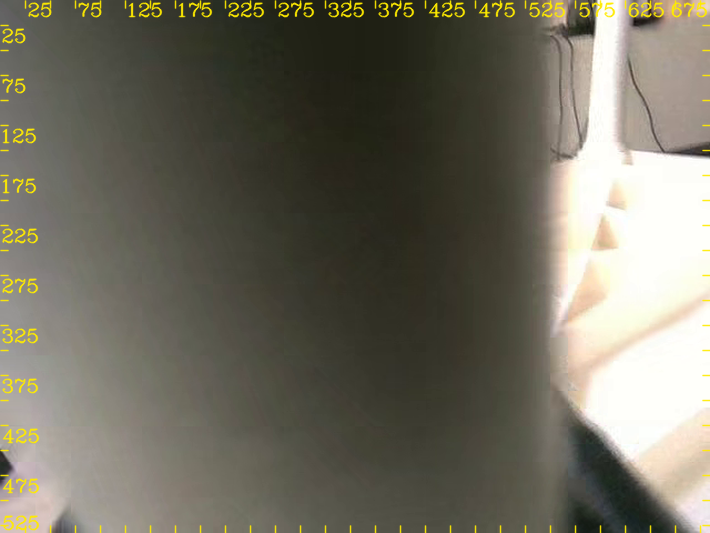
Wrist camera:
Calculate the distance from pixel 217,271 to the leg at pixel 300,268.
Approximately 10mm.
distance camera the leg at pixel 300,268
Approximately 50mm.
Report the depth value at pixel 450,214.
Approximately 48mm.
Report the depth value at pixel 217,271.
Approximately 51mm.
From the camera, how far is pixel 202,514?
Approximately 62mm.
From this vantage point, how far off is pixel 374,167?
Approximately 46mm.
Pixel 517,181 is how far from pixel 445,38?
Approximately 24mm.
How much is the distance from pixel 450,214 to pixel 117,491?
Approximately 64mm.
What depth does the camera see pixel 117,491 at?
Approximately 67mm.
